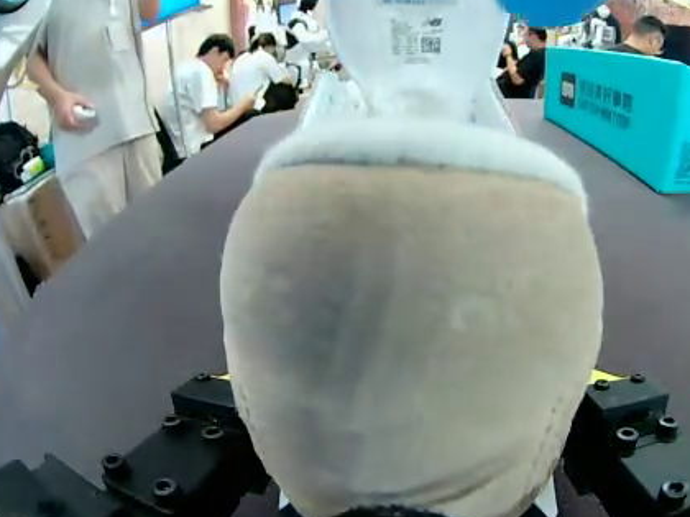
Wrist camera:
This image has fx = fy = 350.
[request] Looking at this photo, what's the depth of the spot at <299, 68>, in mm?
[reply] 2878 mm or so.
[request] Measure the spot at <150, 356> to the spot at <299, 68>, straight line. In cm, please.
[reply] That's roughly 326.9 cm.
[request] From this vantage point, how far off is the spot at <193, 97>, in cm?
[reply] Close to 149.8 cm.
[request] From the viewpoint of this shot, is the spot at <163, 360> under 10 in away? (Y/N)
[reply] Y
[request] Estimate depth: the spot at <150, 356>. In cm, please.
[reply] Close to 17.9 cm.
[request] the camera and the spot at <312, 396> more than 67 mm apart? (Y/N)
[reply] N
